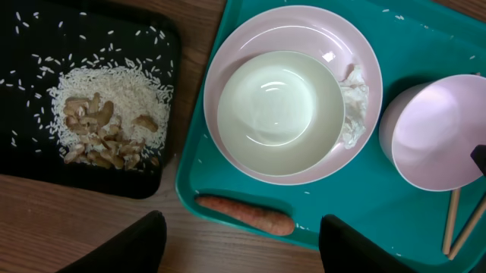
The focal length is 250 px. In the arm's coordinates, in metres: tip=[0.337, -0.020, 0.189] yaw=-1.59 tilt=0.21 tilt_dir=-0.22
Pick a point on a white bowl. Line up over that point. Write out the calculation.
White bowl: at (281, 107)
Where the gripper would land: (236, 126)
Offset right in the image ≈ 0.050 m
Offset up in the image ≈ 0.020 m
Image right, in the arm's axes = (cos(yaw), sin(yaw)) = (cos(-1.59), sin(-1.59)) = (-0.019, -1.000)
Image up, in the arm's axes = (-sin(yaw), cos(yaw)) = (1.000, -0.019)
Move = offset right × image right + offset up × image up = 0.050 × (-0.019, -1.000) + 0.020 × (1.000, -0.019) = (0.019, -0.050) m
New position = tip + move = (0.337, -0.020) + (0.019, -0.050) = (0.356, -0.070) m
Length of the move = √(0.019² + (-0.050)²) = 0.053 m
Lined up already (within 0.02 m)? 0.053 ≥ 0.02, so no
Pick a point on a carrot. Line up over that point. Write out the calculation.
Carrot: at (267, 220)
Where the gripper would land: (236, 126)
Offset right in the image ≈ 0.037 m
Offset up in the image ≈ -0.112 m
Image right, in the arm's axes = (cos(yaw), sin(yaw)) = (cos(-1.59), sin(-1.59)) = (-0.019, -1.000)
Image up, in the arm's axes = (-sin(yaw), cos(yaw)) = (1.000, -0.019)
Move = offset right × image right + offset up × image up = 0.037 × (-0.019, -1.000) + (-0.112) × (1.000, -0.019) = (-0.113, -0.035) m
New position = tip + move = (0.337, -0.020) + (-0.113, -0.035) = (0.224, -0.055) m
Length of the move = √((-0.113)² + (-0.035)²) = 0.118 m
Lined up already (within 0.02 m)? 0.118 ≥ 0.02, so no
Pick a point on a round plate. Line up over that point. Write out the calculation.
Round plate: at (304, 29)
Where the gripper would land: (236, 126)
Offset right in the image ≈ 0.069 m
Offset up in the image ≈ 0.099 m
Image right, in the arm's axes = (cos(yaw), sin(yaw)) = (cos(-1.59), sin(-1.59)) = (-0.019, -1.000)
Image up, in the arm's axes = (-sin(yaw), cos(yaw)) = (1.000, -0.019)
Move = offset right × image right + offset up × image up = 0.069 × (-0.019, -1.000) + 0.099 × (1.000, -0.019) = (0.098, -0.071) m
New position = tip + move = (0.337, -0.020) + (0.098, -0.071) = (0.435, -0.091) m
Length of the move = √(0.098² + (-0.071)²) = 0.121 m
Lined up already (within 0.02 m)? 0.121 ≥ 0.02, so no
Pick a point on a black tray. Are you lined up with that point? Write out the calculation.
Black tray: at (46, 40)
Where the gripper would land: (236, 126)
Offset right in the image ≈ -0.197 m
Offset up in the image ≈ 0.089 m
Image right, in the arm's axes = (cos(yaw), sin(yaw)) = (cos(-1.59), sin(-1.59)) = (-0.019, -1.000)
Image up, in the arm's axes = (-sin(yaw), cos(yaw)) = (1.000, -0.019)
Move = offset right × image right + offset up × image up = -0.197 × (-0.019, -1.000) + 0.089 × (1.000, -0.019) = (0.093, 0.195) m
New position = tip + move = (0.337, -0.020) + (0.093, 0.195) = (0.430, 0.175) m
Length of the move = √(0.093² + 0.195²) = 0.216 m
Lined up (within 0.02 m)? 0.216 ≥ 0.02, so no
